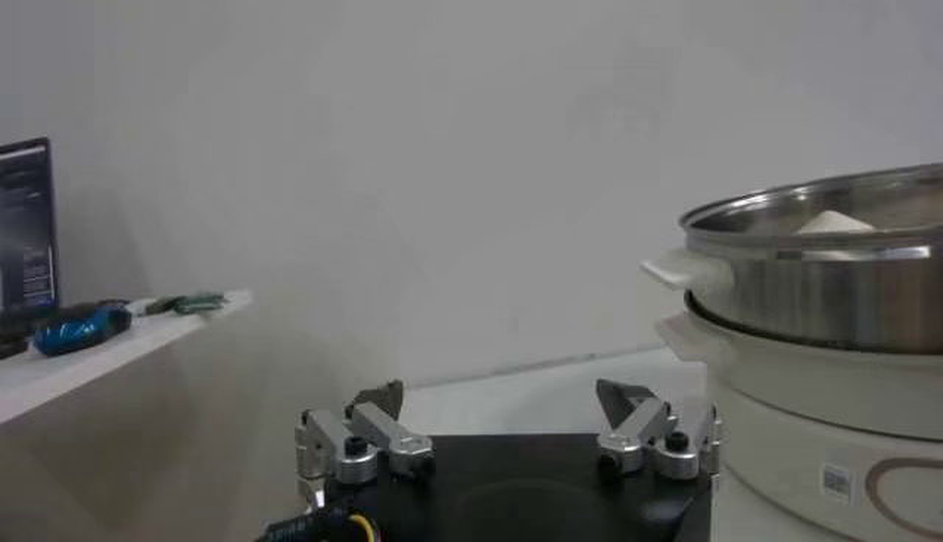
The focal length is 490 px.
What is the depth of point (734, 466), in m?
0.398
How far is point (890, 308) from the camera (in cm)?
27.1
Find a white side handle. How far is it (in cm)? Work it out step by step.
Pixel: (685, 270)
Endpoints: (643, 264), (731, 275)
Size in the image = sqrt((731 - 643)^2 + (275 - 264)^2) = 89 px
Physical size ≈ 7.1 cm
Distance from the camera = focal length * physical size / size in the image = 490 * 7.1 / 89 = 39.1 cm
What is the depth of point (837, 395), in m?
0.303
